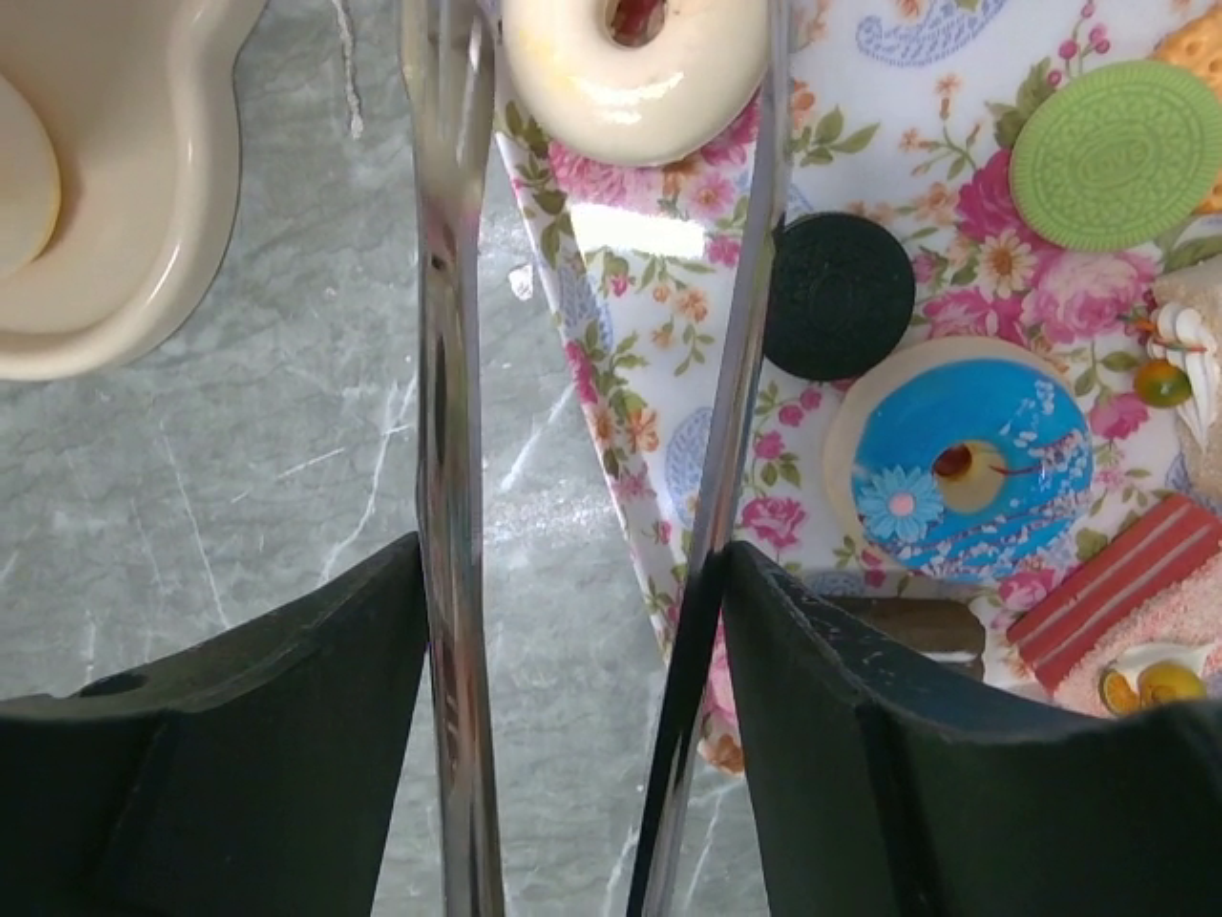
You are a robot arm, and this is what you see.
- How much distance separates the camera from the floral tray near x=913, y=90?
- ~19.9 cm
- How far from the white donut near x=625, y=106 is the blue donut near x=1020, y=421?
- ~12.7 cm
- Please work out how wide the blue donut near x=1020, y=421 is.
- ~5.9 cm
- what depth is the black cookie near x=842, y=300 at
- ~20.4 cm
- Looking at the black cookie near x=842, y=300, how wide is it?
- ~3.9 cm
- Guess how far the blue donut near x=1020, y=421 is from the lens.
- ~18.9 cm
